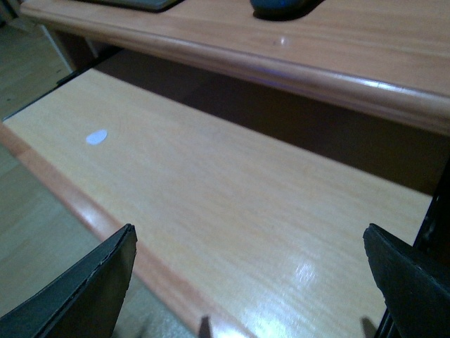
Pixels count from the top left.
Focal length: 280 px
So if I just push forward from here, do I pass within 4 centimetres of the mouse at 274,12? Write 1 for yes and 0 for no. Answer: 0
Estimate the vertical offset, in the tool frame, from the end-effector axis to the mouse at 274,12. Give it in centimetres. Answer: Up 6.9 centimetres
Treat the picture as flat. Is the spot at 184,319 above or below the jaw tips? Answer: Below
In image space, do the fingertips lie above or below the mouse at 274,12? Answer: Below
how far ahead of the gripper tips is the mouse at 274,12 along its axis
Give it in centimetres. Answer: Approximately 22.7 centimetres
